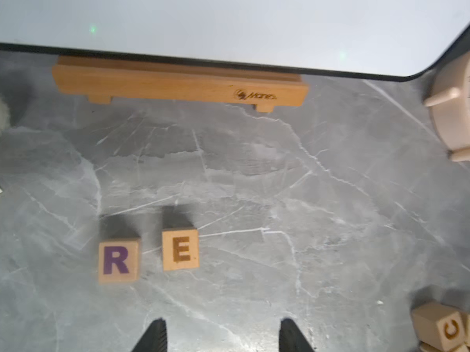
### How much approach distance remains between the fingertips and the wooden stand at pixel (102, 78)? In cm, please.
13.4

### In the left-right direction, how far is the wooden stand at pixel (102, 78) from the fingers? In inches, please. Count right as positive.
-3.4

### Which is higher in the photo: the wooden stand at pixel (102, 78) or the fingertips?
the wooden stand at pixel (102, 78)

